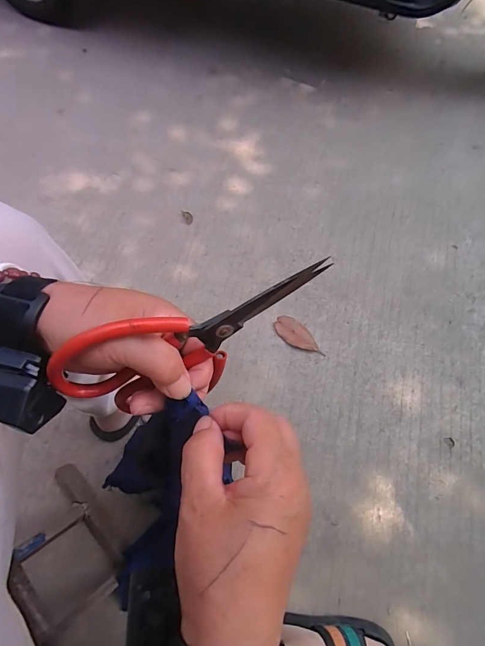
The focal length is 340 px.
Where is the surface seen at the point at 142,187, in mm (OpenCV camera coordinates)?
(-278, -378, 1010)

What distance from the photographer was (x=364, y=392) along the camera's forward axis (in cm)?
72.8

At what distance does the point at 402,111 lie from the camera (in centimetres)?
108.6

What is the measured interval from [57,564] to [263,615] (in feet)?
2.199

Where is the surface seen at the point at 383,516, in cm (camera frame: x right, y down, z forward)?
(27.9, 38.2, 63.1)

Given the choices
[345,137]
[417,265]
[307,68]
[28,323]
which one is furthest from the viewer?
[307,68]

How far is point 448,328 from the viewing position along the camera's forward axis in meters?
0.787

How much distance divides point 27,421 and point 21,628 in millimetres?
280

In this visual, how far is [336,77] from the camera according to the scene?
1.182 meters

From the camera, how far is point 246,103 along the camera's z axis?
111.4 centimetres

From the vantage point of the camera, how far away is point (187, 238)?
2.999ft

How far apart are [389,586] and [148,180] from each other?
1.127 metres

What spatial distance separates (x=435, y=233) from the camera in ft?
2.987

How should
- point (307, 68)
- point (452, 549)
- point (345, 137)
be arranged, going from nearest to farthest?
point (452, 549) → point (345, 137) → point (307, 68)

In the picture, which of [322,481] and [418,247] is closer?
[322,481]

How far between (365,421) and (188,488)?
611 millimetres

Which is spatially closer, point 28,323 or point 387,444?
point 28,323

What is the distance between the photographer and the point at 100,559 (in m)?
0.638

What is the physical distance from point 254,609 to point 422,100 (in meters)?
1.394

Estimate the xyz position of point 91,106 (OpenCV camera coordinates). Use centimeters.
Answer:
(-44.9, -64.4, 109.7)

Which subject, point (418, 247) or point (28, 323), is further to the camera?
point (418, 247)

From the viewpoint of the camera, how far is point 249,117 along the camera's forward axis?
109.5cm

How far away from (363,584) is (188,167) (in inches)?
42.67
